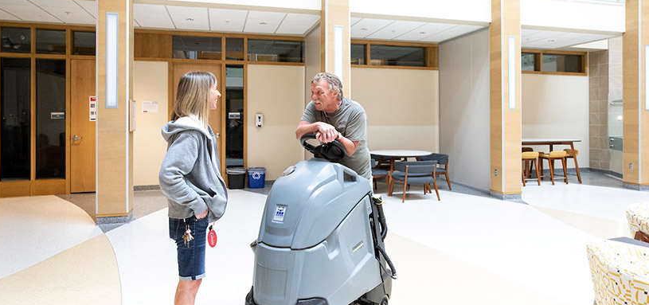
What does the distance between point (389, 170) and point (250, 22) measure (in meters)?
3.54

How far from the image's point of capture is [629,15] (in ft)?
23.5

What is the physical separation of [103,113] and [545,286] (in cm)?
495

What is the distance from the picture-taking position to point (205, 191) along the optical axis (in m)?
1.86

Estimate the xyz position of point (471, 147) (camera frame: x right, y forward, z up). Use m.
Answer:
(2.72, 7.36, 0.09)

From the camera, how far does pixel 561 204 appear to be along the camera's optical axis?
19.4ft

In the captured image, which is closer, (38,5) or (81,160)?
(38,5)

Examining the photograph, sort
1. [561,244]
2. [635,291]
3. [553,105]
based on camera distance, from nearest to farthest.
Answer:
[635,291], [561,244], [553,105]

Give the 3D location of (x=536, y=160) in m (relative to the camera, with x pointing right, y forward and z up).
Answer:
(4.15, 7.76, -0.16)

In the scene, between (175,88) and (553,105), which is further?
(553,105)

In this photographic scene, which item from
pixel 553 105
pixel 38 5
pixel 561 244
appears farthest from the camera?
pixel 553 105

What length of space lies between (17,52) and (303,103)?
496 cm

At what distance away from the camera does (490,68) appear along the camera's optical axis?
6.57 metres

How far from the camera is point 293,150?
8031 mm

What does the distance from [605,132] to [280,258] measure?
33.7ft

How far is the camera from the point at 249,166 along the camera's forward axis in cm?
790

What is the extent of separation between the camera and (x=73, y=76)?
23.0 feet

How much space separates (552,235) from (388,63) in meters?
5.20

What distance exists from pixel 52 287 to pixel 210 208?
6.35 ft

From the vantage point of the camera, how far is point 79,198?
663 centimetres

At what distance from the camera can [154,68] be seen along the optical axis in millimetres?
7408

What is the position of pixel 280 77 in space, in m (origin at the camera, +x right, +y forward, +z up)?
(-0.87, 7.94, 1.49)
